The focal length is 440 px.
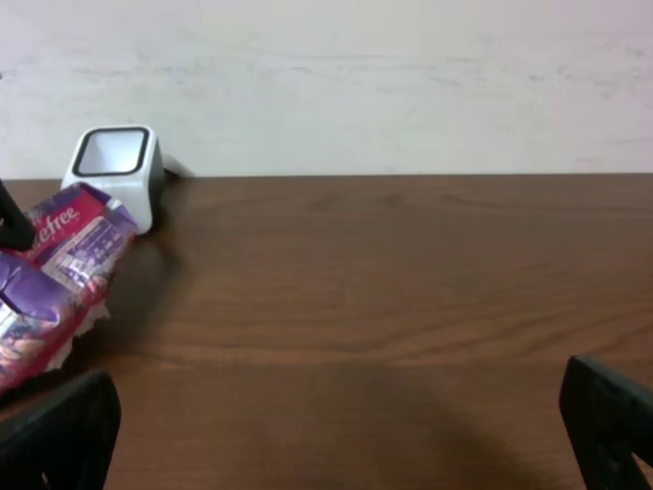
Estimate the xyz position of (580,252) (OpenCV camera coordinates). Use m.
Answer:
(0.257, 0.008, 0.443)

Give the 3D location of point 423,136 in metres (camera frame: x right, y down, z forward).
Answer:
(0.131, -0.145, 0.592)

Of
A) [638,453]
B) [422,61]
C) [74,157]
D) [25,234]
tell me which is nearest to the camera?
[638,453]

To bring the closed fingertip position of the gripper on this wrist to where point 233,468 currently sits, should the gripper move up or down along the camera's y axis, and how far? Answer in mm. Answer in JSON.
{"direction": "down", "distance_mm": 93}

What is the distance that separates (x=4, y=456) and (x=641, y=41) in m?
0.701

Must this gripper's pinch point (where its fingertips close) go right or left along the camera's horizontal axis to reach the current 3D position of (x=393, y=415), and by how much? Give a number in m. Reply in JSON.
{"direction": "right", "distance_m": 0.042}

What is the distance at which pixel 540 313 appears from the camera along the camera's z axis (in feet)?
1.190

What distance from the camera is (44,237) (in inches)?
11.10

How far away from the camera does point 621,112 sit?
580mm

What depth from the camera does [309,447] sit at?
0.861 feet

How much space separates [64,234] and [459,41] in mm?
477

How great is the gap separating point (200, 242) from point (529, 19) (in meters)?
0.465

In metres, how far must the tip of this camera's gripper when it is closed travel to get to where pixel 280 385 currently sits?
0.218

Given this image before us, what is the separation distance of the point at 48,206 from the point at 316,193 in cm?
32.4

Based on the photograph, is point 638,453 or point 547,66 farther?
point 547,66

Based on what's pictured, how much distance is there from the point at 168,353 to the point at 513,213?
1.329ft

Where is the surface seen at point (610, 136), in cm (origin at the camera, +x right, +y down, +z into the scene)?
(38.9, -14.8, 59.7)

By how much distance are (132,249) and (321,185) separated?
0.818 ft

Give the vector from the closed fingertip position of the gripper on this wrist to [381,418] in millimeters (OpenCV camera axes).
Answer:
(34, 75, 183)

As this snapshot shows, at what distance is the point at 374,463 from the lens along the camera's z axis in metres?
0.253

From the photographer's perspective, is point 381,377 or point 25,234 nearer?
point 25,234

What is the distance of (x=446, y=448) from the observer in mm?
260

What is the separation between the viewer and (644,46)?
539 millimetres

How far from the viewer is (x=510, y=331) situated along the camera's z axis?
1.134ft

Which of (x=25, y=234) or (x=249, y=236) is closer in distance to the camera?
(x=25, y=234)

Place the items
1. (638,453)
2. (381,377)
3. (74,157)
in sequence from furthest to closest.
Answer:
(74,157)
(381,377)
(638,453)

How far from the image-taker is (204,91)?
21.90 inches
